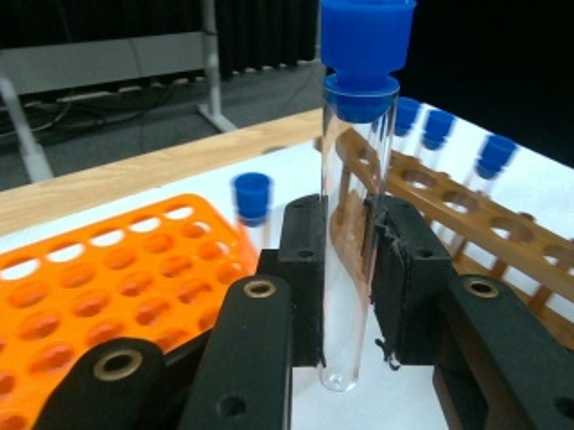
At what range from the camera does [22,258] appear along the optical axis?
22.1 centimetres

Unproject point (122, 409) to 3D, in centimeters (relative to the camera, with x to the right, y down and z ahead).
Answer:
(-2.2, 2.6, 5.2)

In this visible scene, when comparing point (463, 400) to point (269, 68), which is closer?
point (463, 400)

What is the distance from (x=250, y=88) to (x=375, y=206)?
227.8 centimetres

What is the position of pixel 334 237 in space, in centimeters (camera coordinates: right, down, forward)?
(0.9, 0.4, 7.6)

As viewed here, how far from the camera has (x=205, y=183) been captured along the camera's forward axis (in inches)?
14.56

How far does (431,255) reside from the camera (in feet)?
0.24

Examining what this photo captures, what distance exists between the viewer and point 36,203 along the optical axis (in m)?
0.37

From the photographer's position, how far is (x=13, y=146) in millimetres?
1622

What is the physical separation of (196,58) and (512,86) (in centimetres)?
126.5

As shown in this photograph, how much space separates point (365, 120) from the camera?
0.06 m

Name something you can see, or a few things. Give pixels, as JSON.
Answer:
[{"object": "clear test tube", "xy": [347, 223]}]

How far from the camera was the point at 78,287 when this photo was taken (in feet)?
0.69

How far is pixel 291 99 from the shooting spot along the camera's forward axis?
2.14 meters

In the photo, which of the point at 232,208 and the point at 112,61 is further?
the point at 112,61

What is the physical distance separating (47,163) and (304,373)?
1563 millimetres

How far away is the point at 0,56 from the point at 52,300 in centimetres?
148.4

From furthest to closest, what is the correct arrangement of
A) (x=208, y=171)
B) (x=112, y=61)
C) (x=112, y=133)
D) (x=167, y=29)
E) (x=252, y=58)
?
1. (x=252, y=58)
2. (x=167, y=29)
3. (x=112, y=133)
4. (x=112, y=61)
5. (x=208, y=171)
